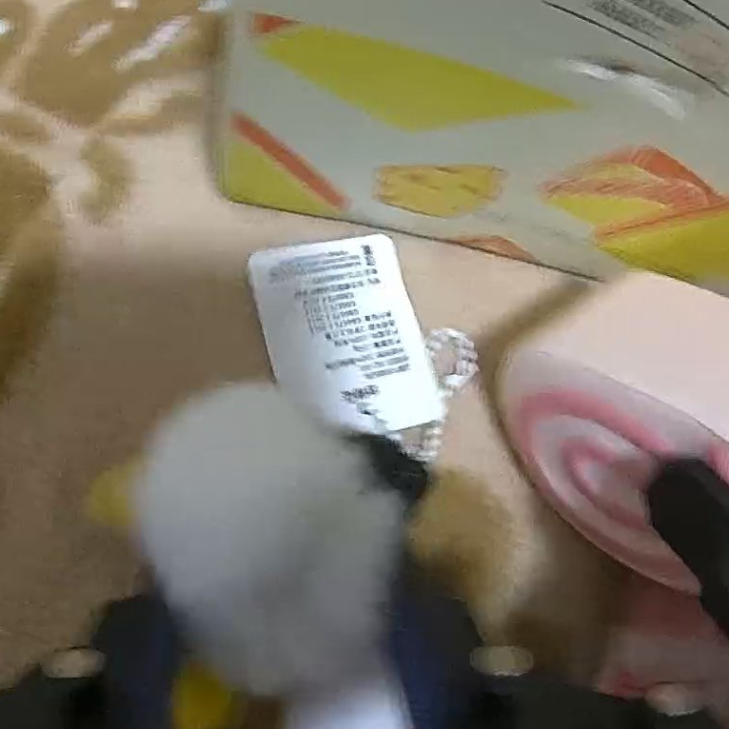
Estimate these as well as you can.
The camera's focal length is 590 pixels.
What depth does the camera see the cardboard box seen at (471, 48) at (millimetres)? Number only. 81
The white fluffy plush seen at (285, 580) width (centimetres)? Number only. 4.6
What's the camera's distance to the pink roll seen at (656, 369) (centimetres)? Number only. 10.5
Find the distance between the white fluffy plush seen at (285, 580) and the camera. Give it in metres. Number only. 0.096
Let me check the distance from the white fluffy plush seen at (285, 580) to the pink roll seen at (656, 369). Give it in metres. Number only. 0.086
